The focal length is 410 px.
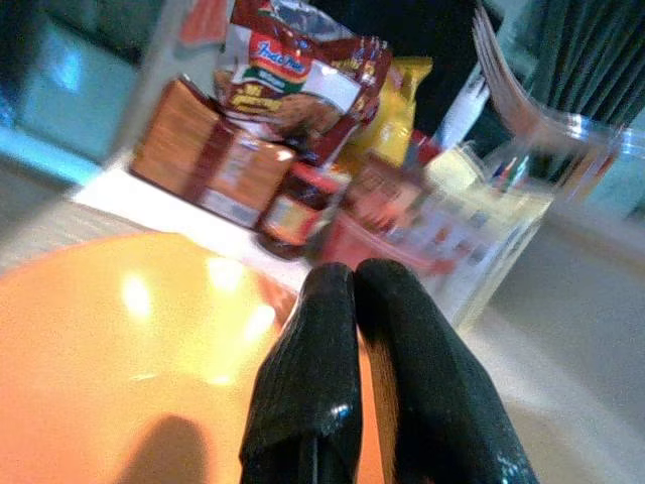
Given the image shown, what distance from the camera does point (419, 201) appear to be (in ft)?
1.53

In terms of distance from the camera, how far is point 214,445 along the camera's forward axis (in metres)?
0.19

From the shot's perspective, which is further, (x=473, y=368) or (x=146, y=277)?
(x=146, y=277)

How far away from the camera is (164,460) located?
17.4 centimetres

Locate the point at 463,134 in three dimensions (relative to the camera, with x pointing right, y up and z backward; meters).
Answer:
(0.236, 0.182, -0.700)

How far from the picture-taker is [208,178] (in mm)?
493

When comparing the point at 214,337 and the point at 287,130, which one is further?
the point at 287,130

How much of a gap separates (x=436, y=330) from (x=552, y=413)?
0.50 meters

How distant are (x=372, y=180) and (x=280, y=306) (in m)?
0.27

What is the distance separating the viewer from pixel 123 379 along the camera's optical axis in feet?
0.63

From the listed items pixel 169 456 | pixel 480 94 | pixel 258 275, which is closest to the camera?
pixel 169 456

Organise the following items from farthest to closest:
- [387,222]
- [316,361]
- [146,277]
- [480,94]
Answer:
[480,94], [387,222], [146,277], [316,361]

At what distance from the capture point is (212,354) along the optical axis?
0.766 ft

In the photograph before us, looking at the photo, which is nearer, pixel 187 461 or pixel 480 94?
pixel 187 461

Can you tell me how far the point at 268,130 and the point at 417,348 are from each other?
45.8 cm

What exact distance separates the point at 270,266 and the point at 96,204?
18.3 centimetres

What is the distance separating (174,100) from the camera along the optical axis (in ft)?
1.50

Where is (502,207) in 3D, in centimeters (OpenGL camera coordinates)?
(21.5, 4.0, -49.4)

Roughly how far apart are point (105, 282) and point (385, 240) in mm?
316

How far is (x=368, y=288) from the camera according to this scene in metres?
0.09

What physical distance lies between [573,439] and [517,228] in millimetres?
236

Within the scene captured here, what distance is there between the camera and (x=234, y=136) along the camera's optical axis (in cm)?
47.7

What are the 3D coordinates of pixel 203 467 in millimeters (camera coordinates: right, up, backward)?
(-55, -101, -179)
